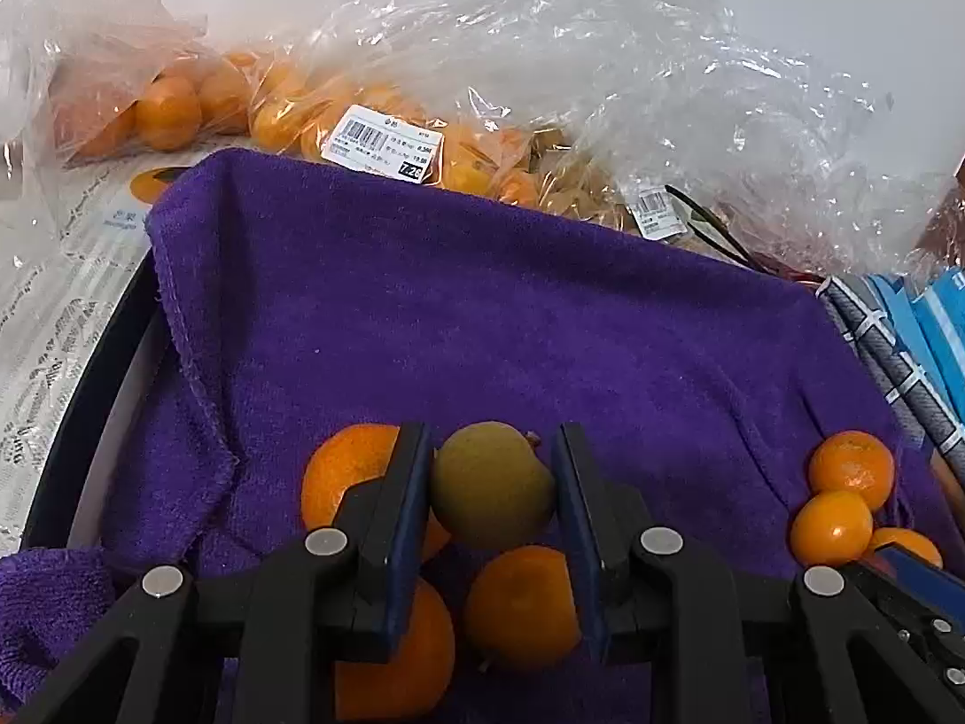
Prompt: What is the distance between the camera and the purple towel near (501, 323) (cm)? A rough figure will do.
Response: 23 centimeters

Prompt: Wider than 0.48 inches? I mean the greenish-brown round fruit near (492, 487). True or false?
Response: true

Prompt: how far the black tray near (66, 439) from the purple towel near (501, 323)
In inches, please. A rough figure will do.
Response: 7 inches

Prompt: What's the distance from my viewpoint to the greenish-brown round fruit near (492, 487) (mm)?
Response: 107 millimeters

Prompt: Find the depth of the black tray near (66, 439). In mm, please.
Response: 97 millimeters

